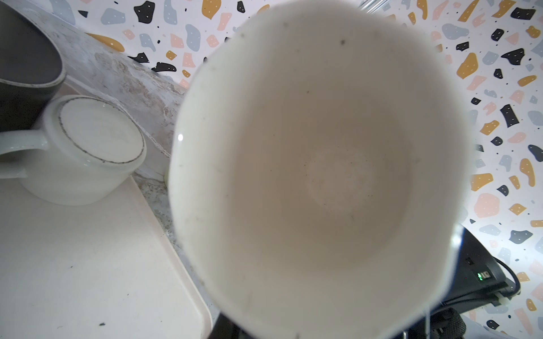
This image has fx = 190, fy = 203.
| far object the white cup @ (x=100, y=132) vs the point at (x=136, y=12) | the point at (x=136, y=12) |
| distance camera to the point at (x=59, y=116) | 0.156 m |
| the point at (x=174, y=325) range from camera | 0.238 m |
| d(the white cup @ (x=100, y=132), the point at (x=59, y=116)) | 0.027 m |
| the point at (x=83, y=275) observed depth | 0.187 m |
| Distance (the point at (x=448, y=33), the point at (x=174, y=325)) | 0.876 m |
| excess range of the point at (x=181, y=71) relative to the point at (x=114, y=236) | 0.266 m |
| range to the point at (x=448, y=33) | 0.529 m |
